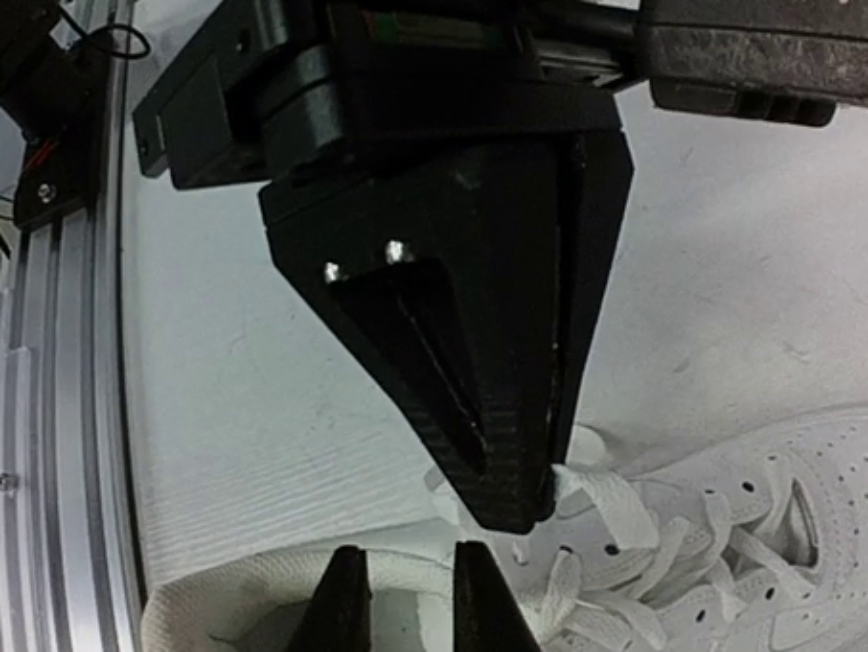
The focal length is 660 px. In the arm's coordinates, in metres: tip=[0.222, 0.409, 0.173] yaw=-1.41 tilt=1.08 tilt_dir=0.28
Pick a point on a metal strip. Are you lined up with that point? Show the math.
Metal strip: at (64, 514)
Spot straight below the gripper: (514, 603)
Error right in the image ≈ -0.226 m
Error up in the image ≈ 0.035 m
Image right, in the arm's axes = (cos(yaw), sin(yaw)) = (cos(-1.41), sin(-1.41)) = (0.160, -0.987)
Image up, in the arm's axes = (-sin(yaw), cos(yaw)) = (0.987, 0.160)
Move = error right × image right + error up × image up = -0.226 × (0.160, -0.987) + 0.035 × (0.987, 0.160) = (-0.002, 0.229) m
Goal = tip + move = (0.222, 0.409) + (-0.002, 0.229) = (0.220, 0.638) m
Distance to move = √((-0.002)² + 0.229²) = 0.229 m
Lined up (within 0.02 m)? 0.229 ≥ 0.02, so no
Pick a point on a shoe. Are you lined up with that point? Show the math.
Shoe: at (715, 572)
Spot straight below the gripper: (514, 603)
Error right in the image ≈ 0.065 m
Error up in the image ≈ -0.001 m
Image right, in the arm's axes = (cos(yaw), sin(yaw)) = (cos(-1.41), sin(-1.41)) = (0.160, -0.987)
Image up, in the arm's axes = (-sin(yaw), cos(yaw)) = (0.987, 0.160)
Move = error right × image right + error up × image up = 0.065 × (0.160, -0.987) + (-0.001) × (0.987, 0.160) = (0.009, -0.064) m
Goal = tip + move = (0.222, 0.409) + (0.009, -0.064) = (0.231, 0.345) m
Distance to move = √(0.009² + (-0.064)²) = 0.065 m
Lined up (within 0.02 m)? 0.065 ≥ 0.02, so no
